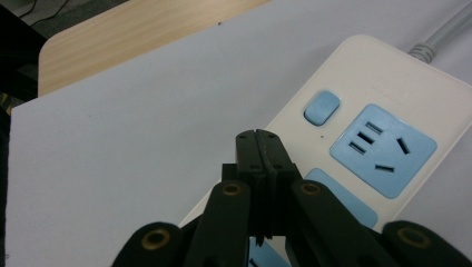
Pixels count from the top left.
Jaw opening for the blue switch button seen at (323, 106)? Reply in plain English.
1.1cm
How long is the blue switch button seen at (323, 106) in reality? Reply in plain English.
1.8cm or so.
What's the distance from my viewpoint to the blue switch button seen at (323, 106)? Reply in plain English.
12.1cm.
